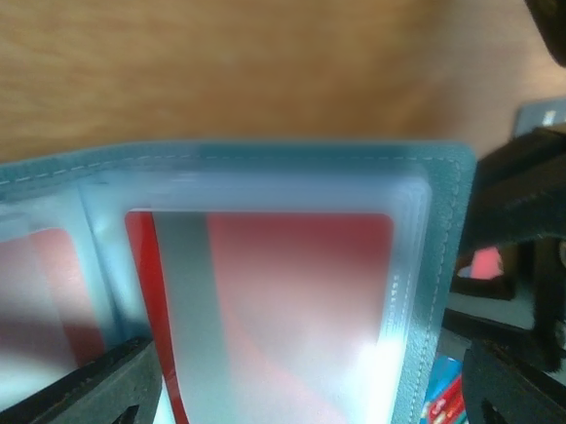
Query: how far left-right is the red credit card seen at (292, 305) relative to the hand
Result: Left: 0.4 centimeters.
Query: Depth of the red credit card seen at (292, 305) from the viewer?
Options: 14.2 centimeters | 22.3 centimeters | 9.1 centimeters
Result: 9.1 centimeters
